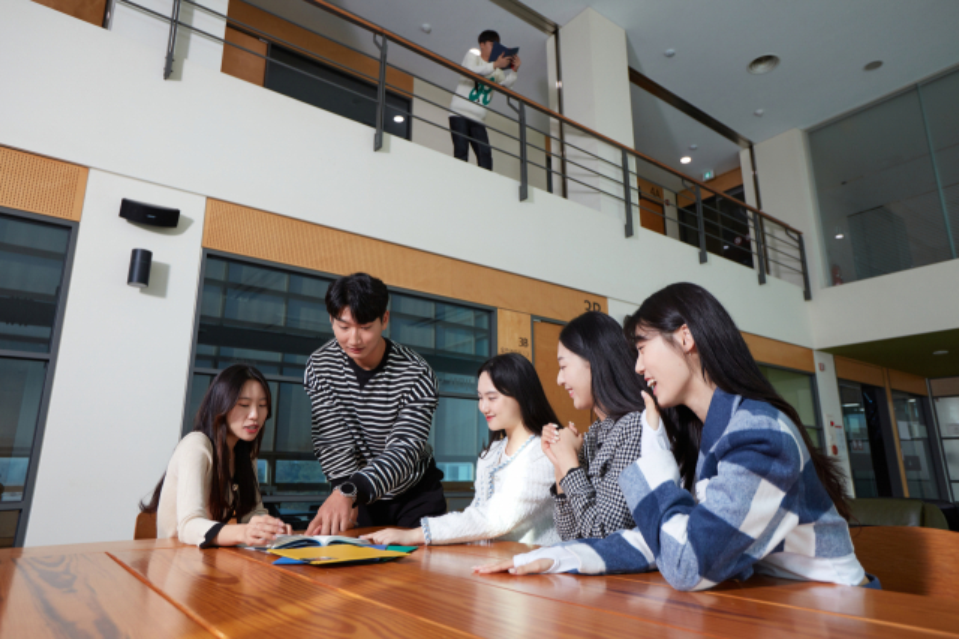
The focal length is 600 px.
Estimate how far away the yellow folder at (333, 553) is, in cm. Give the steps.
Edge pixels: (280, 558), (416, 548)
True span ~ 26.0 cm
Span in pixels = sqrt((416 - 280)**2 + (558 - 548)**2) = 136 px
Distance from the camera = focal length * true span / span in pixels = 600 * 26.0 / 136 = 114.7 cm
